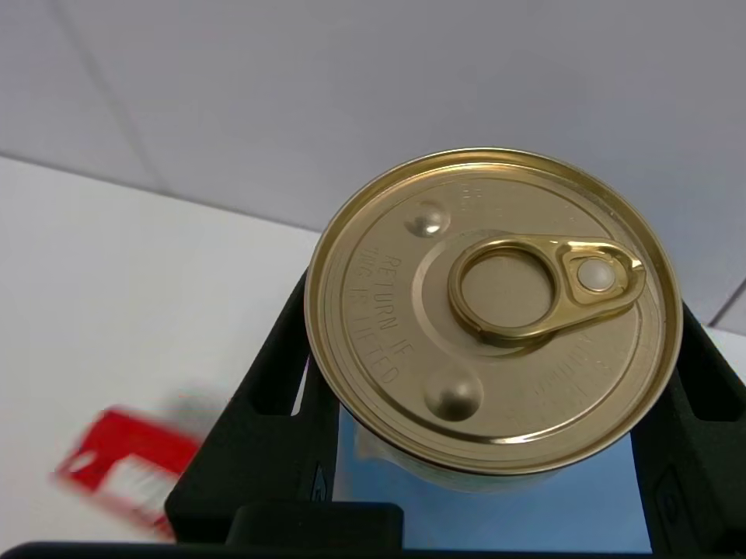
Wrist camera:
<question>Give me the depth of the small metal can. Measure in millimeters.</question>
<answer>About 86 millimeters</answer>
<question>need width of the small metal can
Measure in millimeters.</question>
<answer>About 66 millimeters</answer>
